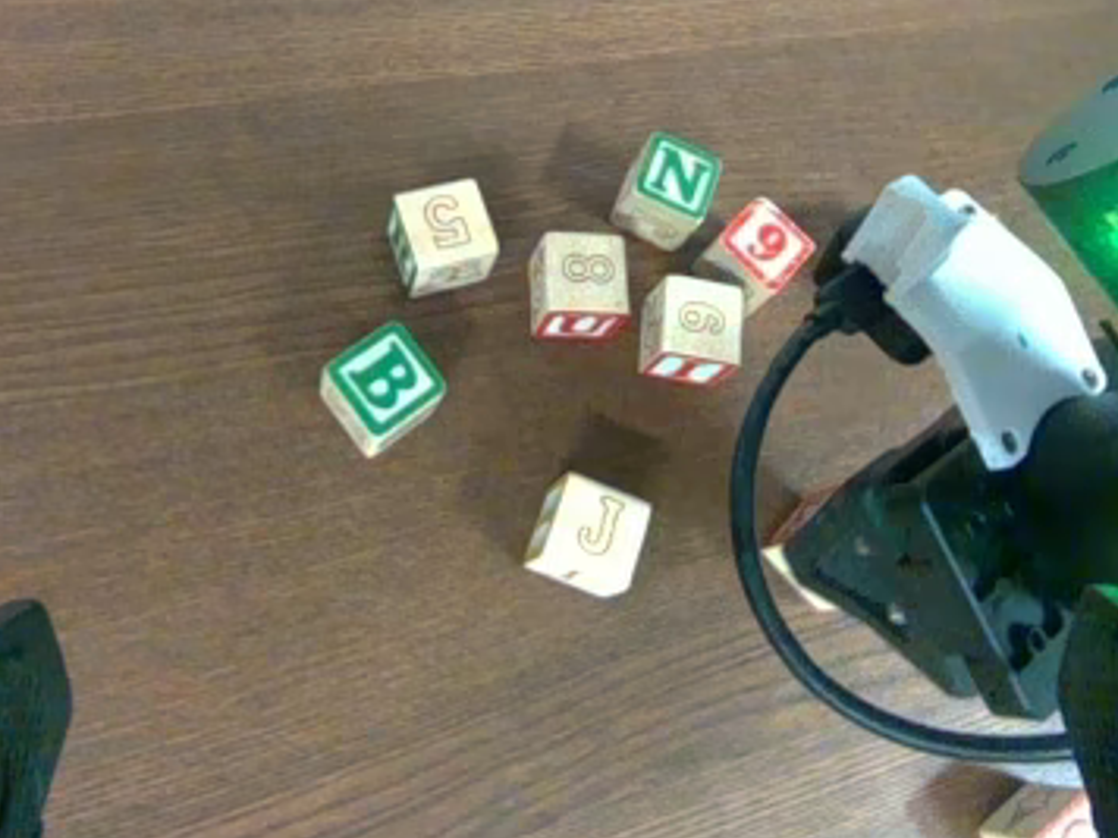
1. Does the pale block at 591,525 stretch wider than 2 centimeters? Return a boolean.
True
